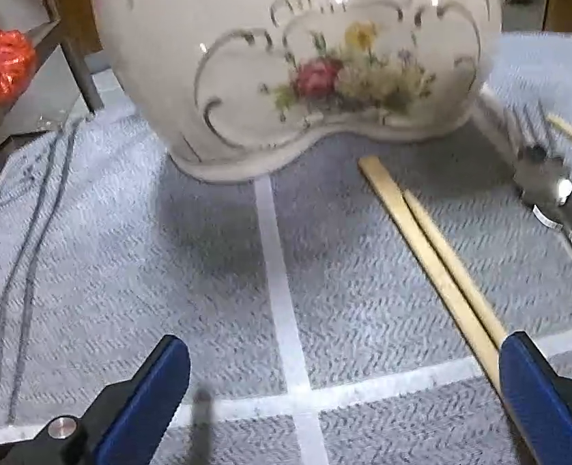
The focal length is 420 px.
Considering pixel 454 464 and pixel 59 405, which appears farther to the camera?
pixel 59 405

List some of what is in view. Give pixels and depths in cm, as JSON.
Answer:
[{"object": "tabletop", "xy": [224, 273], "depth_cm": 15.7}, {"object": "metal fork", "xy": [543, 184], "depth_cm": 15.0}]

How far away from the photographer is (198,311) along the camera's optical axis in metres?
0.148

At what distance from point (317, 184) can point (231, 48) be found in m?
0.071

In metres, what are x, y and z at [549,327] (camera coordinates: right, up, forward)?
(0.087, -0.032, 0.118)

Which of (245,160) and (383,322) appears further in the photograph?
(245,160)

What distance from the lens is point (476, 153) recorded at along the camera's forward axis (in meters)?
0.176

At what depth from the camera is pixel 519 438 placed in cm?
9.8

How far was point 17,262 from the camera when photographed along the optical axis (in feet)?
0.598

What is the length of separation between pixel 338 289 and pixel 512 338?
0.210 feet

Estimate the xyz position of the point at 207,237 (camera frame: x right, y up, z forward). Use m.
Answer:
(-0.032, -0.002, 0.171)

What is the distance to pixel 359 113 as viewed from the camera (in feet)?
0.579

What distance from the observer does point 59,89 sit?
1321mm

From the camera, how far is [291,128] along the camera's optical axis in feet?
0.570

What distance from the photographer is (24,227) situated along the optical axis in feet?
0.651

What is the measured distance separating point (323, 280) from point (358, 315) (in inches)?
0.75

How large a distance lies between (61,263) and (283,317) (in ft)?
0.361

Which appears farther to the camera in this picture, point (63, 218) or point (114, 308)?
point (63, 218)
